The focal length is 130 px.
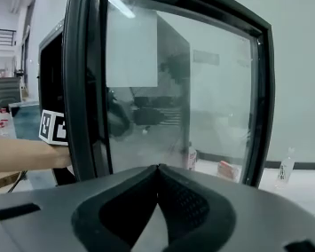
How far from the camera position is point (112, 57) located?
130 millimetres

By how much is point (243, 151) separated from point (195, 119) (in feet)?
0.58

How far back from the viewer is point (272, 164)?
64.6 centimetres

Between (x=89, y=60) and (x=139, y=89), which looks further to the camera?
(x=139, y=89)

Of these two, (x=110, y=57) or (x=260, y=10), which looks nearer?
(x=110, y=57)

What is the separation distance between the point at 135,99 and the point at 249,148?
0.949 ft

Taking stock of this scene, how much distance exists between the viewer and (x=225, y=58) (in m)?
0.20

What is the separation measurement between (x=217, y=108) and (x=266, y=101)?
0.411 feet

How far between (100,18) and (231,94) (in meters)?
0.25

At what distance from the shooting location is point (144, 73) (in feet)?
0.50

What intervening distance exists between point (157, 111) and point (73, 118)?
0.10 meters

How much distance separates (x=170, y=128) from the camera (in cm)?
19.4

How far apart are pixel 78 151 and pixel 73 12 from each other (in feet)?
0.47

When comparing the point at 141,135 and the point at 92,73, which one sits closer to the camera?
the point at 92,73

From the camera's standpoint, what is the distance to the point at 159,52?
0.15 metres

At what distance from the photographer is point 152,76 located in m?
0.16

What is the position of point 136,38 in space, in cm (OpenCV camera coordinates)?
(-2.5, -10.2, 13.5)

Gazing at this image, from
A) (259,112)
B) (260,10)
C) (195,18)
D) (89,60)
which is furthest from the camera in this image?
(260,10)

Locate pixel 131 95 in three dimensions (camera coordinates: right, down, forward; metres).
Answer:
(-0.031, -0.036, 0.154)

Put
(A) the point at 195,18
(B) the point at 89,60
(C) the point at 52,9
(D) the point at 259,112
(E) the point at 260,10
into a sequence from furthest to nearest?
1. (C) the point at 52,9
2. (E) the point at 260,10
3. (D) the point at 259,112
4. (A) the point at 195,18
5. (B) the point at 89,60

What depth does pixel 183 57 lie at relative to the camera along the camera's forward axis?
171 mm

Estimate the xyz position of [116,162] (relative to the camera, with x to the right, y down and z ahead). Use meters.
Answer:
(-0.051, 0.046, 0.167)

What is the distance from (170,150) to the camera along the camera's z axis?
0.20m
